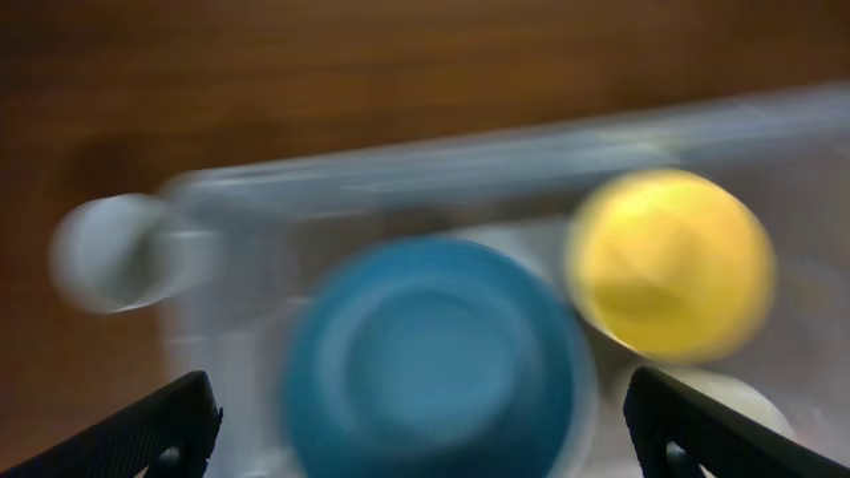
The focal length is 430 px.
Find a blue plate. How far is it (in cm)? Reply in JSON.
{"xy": [441, 367], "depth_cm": 33.0}
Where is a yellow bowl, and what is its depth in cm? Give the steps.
Pixel: (668, 258)
Endpoints: (577, 212), (763, 318)
Size in the image = sqrt((763 - 577)^2 + (318 - 212)^2) = 214 px
True size ≈ 17.3 cm
Distance from the camera = focal length * true size / size in the image = 430 * 17.3 / 214 = 34.8 cm
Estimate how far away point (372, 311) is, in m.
0.328
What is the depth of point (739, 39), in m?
0.346
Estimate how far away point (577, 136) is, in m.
0.350
